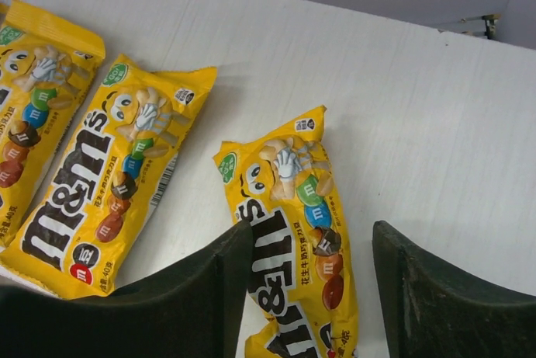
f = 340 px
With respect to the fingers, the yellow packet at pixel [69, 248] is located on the left.
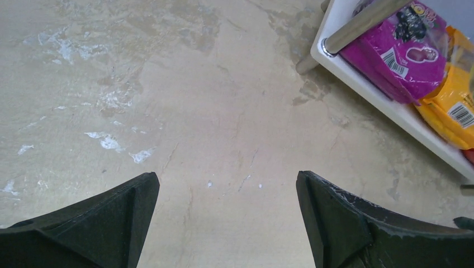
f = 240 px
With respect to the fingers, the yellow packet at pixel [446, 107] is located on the right.
